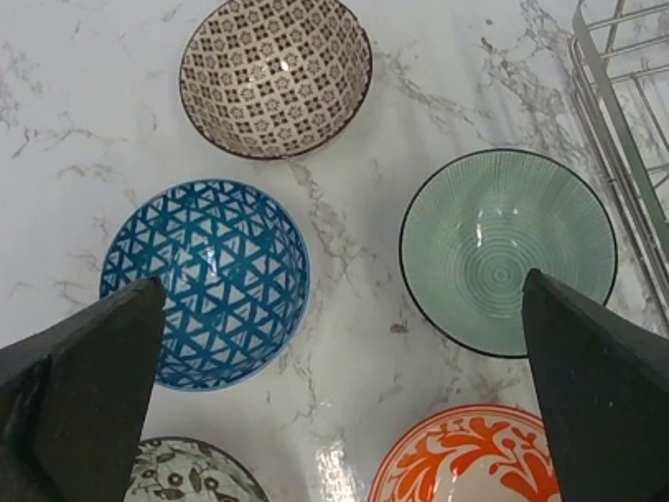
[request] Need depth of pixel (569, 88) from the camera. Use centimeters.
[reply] Approx. 41.7 centimetres
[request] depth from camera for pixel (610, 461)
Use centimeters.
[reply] Approx. 10.1 centimetres
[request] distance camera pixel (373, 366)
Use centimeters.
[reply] Approx. 38.8 centimetres
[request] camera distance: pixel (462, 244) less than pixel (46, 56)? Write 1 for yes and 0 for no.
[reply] 1
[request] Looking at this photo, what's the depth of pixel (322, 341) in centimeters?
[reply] Approx. 39.6 centimetres
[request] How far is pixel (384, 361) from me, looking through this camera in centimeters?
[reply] Approx. 38.8 centimetres
